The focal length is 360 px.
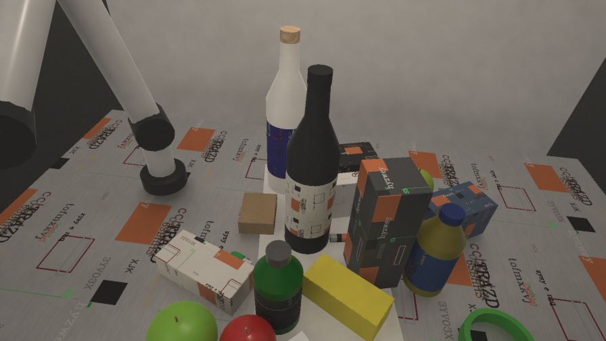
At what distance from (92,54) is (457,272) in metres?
0.636

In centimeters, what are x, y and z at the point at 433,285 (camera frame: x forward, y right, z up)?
(51.1, 18.7, -16.5)

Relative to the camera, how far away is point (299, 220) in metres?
0.534

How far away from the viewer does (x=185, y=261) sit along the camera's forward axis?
1.669ft

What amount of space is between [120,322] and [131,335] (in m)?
0.027

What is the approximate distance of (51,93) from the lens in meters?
2.313

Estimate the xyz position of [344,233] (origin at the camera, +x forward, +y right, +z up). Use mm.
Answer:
(603, 71, -107)

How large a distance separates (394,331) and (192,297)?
289 mm

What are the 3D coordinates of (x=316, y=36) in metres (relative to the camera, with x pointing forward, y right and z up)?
(0.840, 0.031, 0.317)

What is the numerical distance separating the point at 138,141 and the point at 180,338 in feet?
1.076

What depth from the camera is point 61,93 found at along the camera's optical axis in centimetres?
231.9

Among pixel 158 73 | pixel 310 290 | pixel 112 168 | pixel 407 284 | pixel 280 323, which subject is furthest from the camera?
pixel 158 73

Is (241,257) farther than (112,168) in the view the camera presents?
No

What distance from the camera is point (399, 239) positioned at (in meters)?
0.465

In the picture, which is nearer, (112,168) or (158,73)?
(112,168)

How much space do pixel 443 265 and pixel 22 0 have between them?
0.582 meters

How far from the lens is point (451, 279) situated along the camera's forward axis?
1.829 feet

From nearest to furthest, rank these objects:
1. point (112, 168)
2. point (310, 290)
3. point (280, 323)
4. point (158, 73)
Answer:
point (280, 323) < point (310, 290) < point (112, 168) < point (158, 73)

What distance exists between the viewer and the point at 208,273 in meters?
0.495

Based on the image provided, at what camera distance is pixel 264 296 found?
0.422 meters

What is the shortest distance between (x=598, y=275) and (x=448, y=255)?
1.032 feet

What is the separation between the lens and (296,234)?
557mm

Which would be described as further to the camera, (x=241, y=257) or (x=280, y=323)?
(x=241, y=257)
